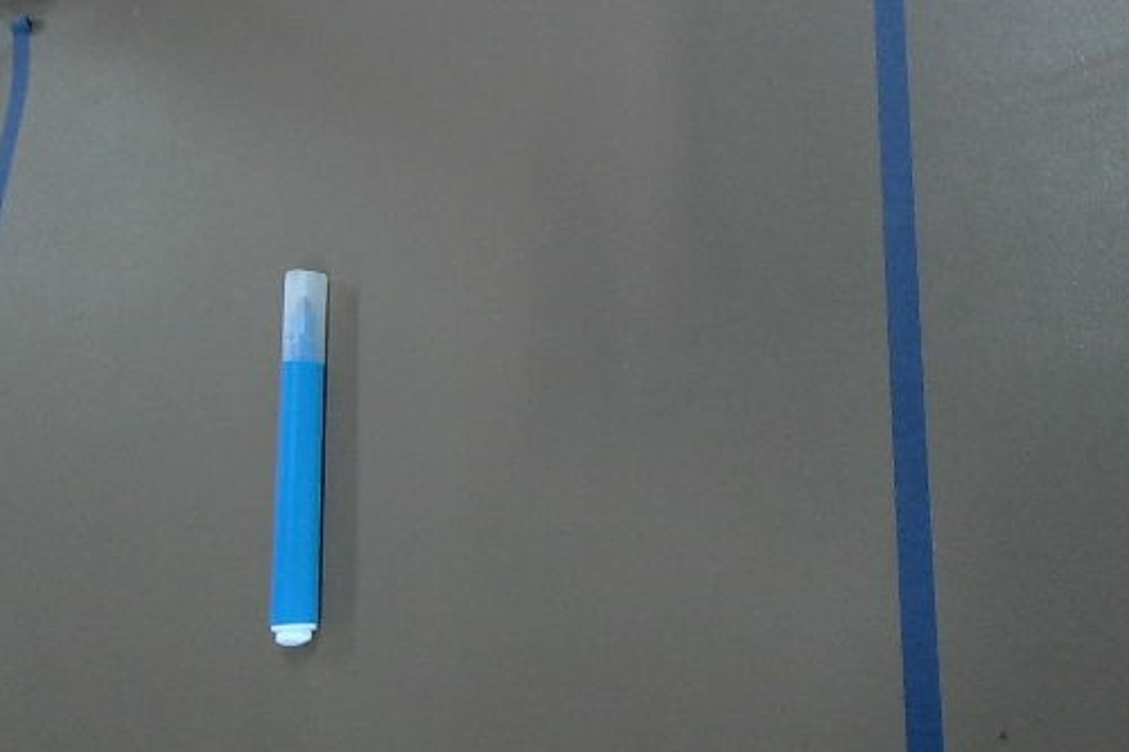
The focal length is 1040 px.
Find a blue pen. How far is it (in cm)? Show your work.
Position in the image: (305, 290)
Endpoints: (293, 645), (309, 273)
Span in pixels = sqrt((309 - 293)**2 + (645 - 273)**2) = 372 px
Real span ~ 13.4 cm
Distance from the camera = focal length * real span / span in pixels = 1040 * 13.4 / 372 = 37.5 cm
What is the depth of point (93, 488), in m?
0.407
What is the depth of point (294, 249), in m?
0.411
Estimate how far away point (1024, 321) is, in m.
0.314
